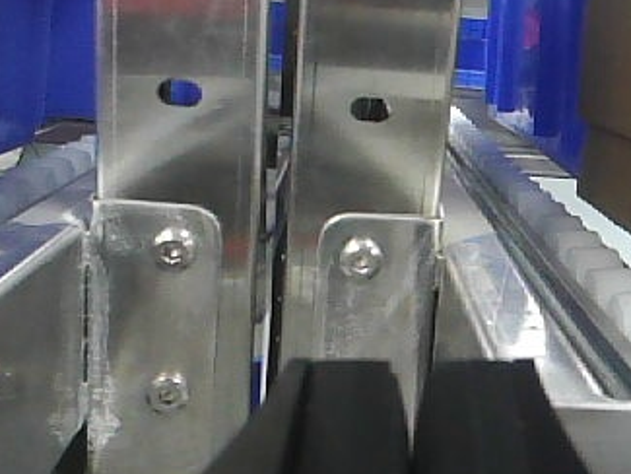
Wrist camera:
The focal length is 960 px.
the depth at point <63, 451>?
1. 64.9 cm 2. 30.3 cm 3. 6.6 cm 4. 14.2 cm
2

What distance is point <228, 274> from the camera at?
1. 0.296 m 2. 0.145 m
1

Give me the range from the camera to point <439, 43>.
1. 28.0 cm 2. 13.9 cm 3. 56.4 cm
1

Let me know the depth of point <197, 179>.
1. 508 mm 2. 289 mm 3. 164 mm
2

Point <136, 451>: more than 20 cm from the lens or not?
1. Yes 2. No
1

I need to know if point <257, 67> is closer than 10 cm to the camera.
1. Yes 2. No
2

